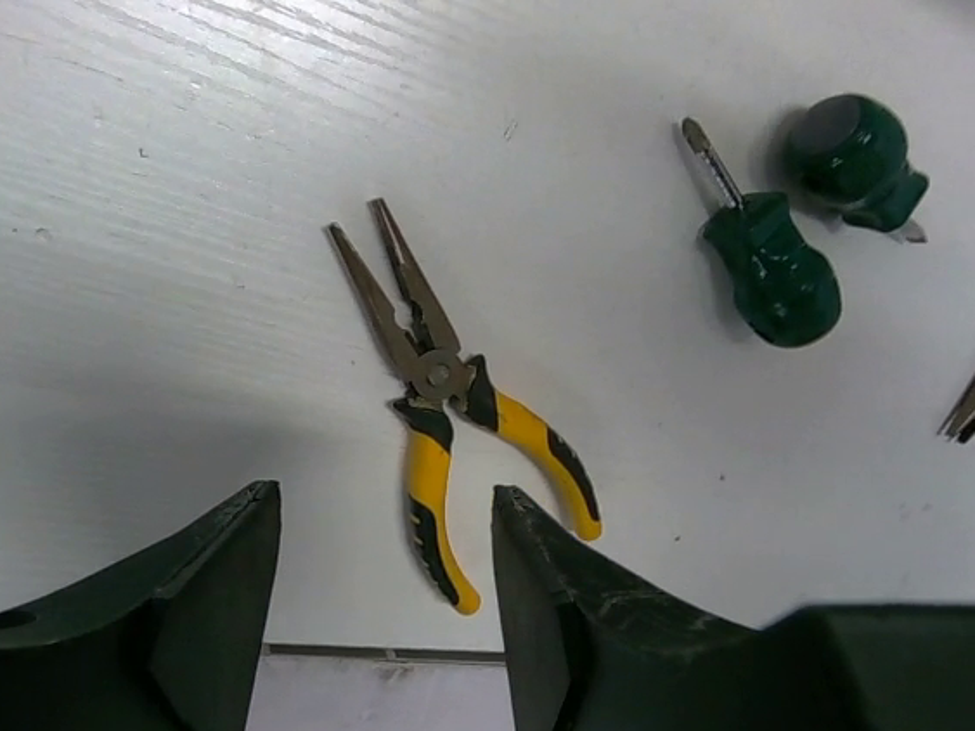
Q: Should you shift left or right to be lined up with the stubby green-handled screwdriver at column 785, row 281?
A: right
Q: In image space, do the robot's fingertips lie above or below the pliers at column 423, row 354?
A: below
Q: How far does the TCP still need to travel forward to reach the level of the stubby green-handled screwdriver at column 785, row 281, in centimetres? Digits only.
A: 11.4
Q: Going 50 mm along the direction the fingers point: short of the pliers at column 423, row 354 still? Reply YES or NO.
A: YES
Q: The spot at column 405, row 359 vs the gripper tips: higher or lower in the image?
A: higher
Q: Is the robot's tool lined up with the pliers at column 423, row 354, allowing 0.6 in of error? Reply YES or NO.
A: NO
